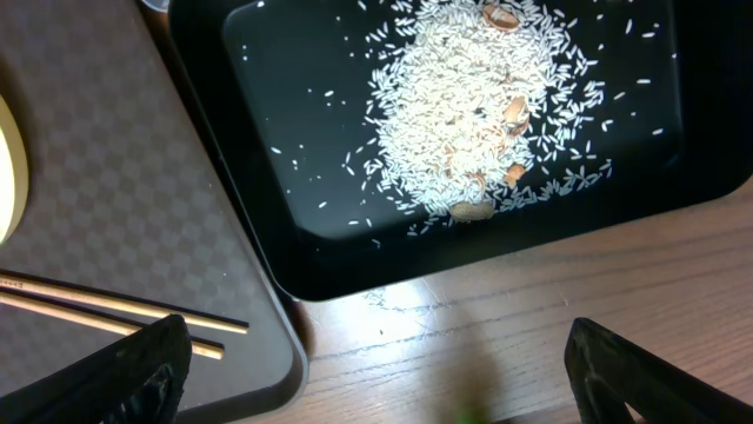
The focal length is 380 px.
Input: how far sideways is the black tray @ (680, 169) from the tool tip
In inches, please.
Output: Right: 7.5 inches
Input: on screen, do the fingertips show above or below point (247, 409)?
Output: Above
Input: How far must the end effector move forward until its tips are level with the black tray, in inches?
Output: 6.1 inches
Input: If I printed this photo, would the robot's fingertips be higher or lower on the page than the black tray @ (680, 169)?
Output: Lower
